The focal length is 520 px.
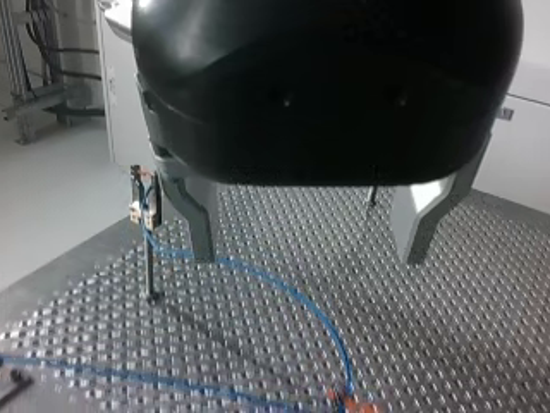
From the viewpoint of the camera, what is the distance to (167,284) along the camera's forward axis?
0.612 meters

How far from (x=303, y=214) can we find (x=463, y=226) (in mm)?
240

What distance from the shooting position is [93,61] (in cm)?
221.4

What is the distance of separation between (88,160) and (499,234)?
181.2cm

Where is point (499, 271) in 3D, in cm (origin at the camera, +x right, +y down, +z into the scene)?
(29.9, 8.6, 70.3)

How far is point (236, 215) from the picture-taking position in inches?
29.39

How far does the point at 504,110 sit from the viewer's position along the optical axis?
1.242 meters

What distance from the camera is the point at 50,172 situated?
207.6 centimetres

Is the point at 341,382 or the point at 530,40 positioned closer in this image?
the point at 341,382

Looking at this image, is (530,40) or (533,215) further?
(530,40)

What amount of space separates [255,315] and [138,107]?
1491 millimetres

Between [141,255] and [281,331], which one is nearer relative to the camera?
[281,331]

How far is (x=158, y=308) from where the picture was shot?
1.900 feet

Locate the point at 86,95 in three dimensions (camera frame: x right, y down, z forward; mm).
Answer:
(-842, -496, 2343)

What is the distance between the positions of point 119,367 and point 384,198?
48.5 centimetres

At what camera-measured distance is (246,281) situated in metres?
0.633

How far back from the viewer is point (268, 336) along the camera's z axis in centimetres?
56.2

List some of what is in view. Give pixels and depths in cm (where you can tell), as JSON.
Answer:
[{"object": "blue cable", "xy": [303, 302]}, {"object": "post", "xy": [150, 267], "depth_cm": 57.2}]
